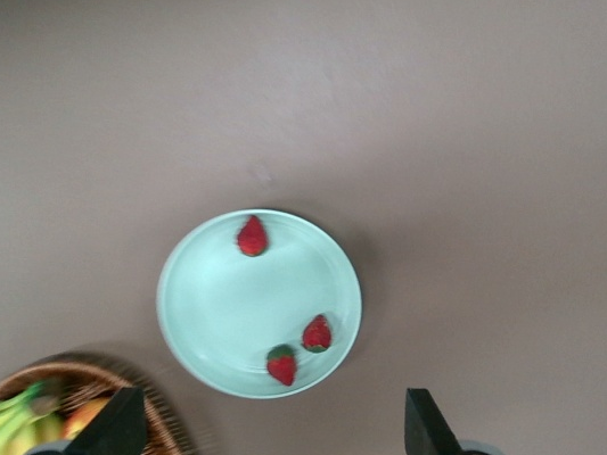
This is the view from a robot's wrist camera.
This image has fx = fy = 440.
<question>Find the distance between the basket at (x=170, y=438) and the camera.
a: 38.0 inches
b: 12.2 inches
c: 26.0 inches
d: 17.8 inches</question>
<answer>d</answer>
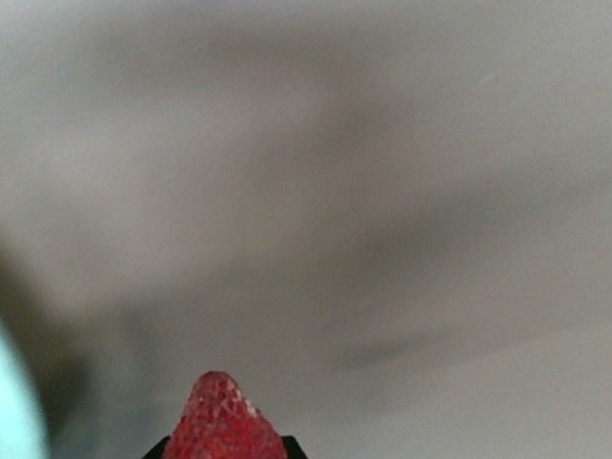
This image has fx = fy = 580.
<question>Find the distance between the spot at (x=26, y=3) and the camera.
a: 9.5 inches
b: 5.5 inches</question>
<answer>b</answer>
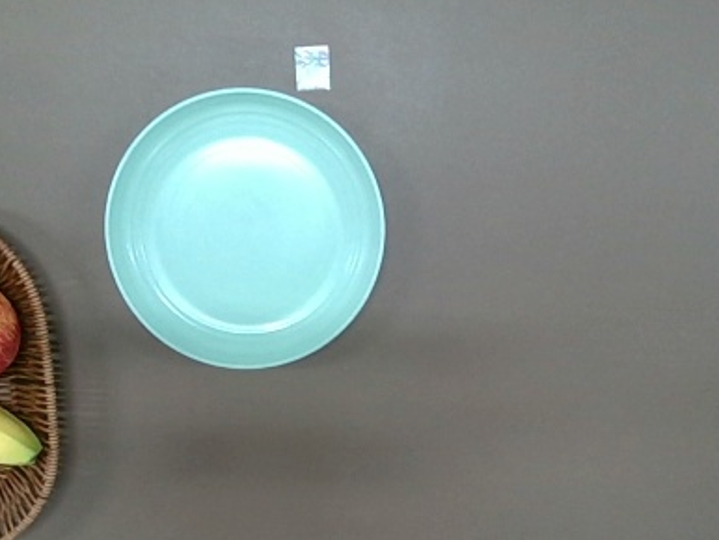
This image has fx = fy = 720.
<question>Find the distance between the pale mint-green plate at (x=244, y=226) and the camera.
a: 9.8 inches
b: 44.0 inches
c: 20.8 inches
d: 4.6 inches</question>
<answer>c</answer>
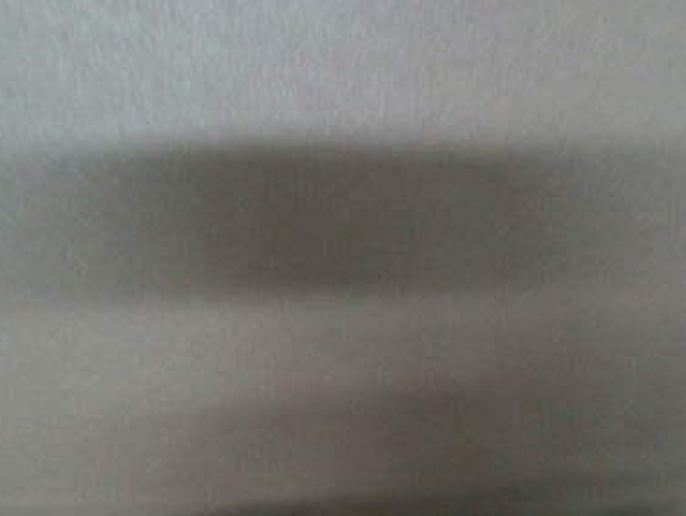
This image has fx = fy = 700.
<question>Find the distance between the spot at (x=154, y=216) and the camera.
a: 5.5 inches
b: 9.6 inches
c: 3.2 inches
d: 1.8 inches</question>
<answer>a</answer>
